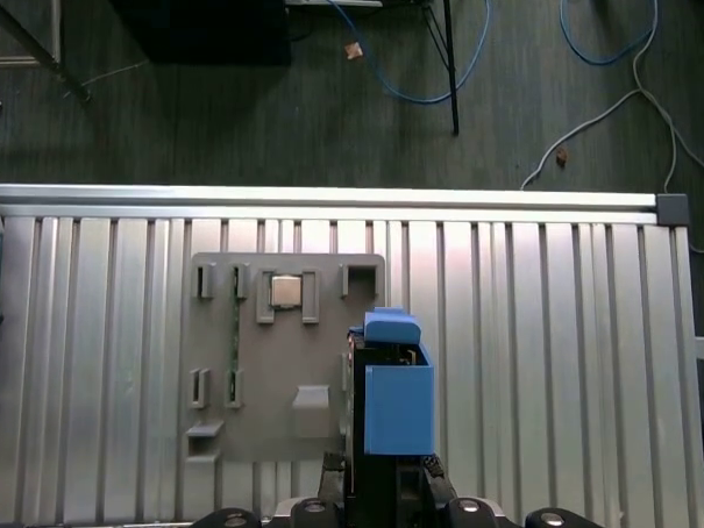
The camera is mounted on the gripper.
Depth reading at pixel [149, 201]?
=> 19.8 inches
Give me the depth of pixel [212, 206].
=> 20.1 inches
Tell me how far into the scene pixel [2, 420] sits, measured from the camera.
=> 18.4 inches
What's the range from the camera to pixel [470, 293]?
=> 20.1 inches
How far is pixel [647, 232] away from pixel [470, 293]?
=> 8.9 inches
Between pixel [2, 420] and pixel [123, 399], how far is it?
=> 4.8 inches
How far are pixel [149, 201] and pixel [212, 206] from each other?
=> 2.6 inches
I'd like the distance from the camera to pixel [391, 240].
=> 20.2 inches
